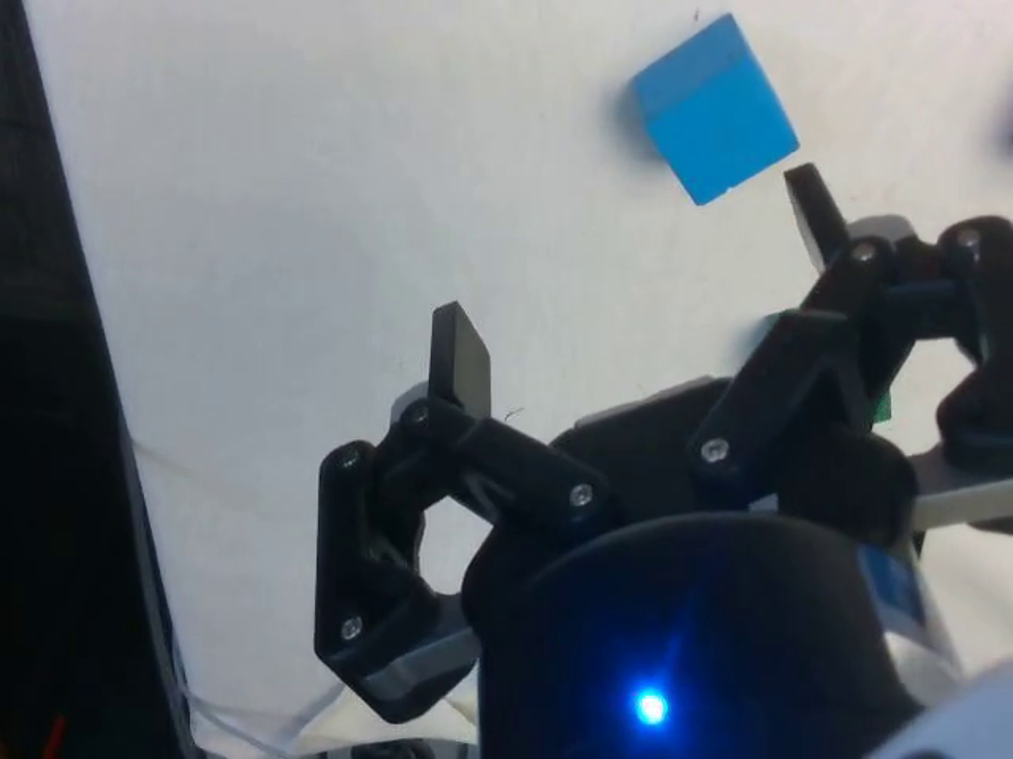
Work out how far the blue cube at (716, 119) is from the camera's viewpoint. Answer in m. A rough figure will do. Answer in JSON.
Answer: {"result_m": 0.40}
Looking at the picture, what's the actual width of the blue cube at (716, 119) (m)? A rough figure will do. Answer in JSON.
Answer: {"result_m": 0.05}
